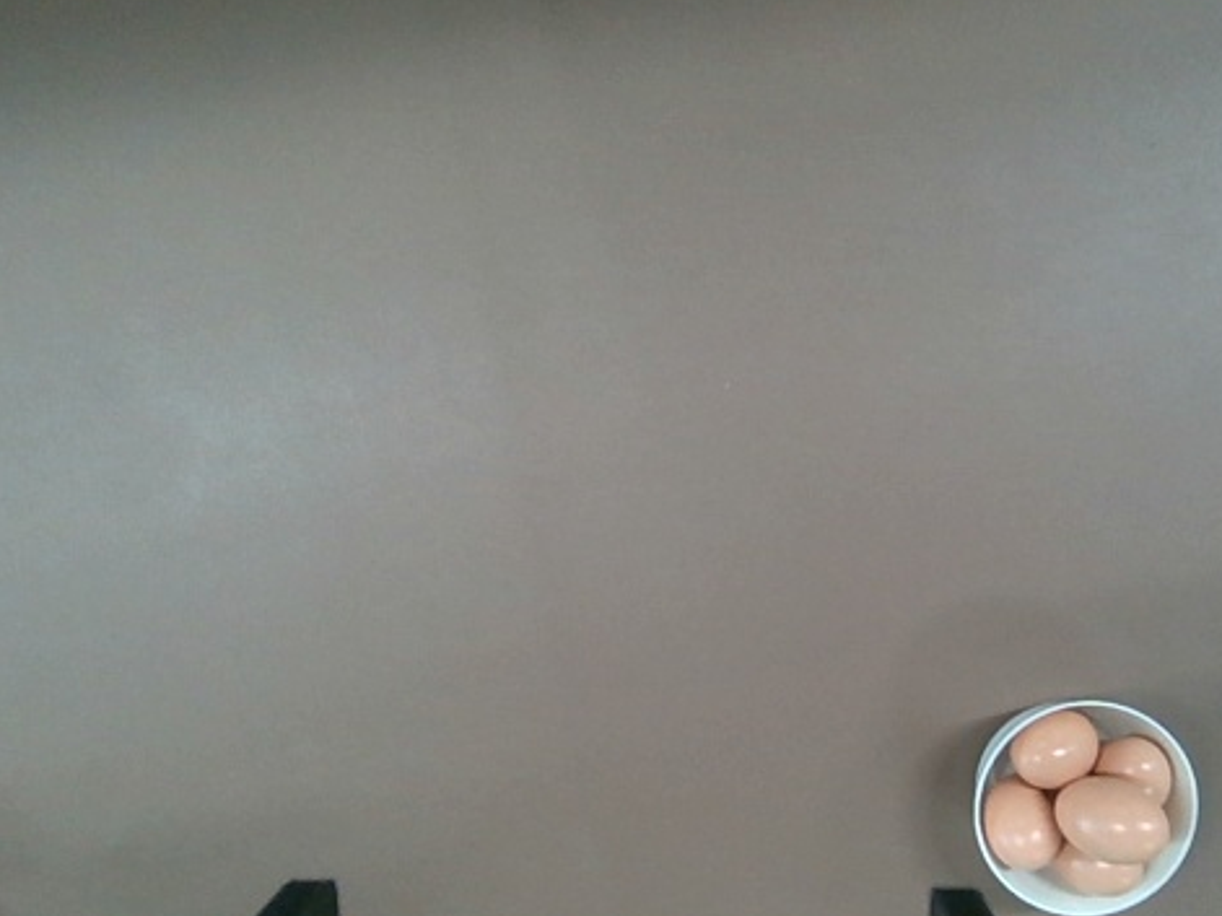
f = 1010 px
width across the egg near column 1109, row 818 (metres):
0.053
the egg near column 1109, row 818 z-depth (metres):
0.503
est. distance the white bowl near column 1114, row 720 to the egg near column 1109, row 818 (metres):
0.061
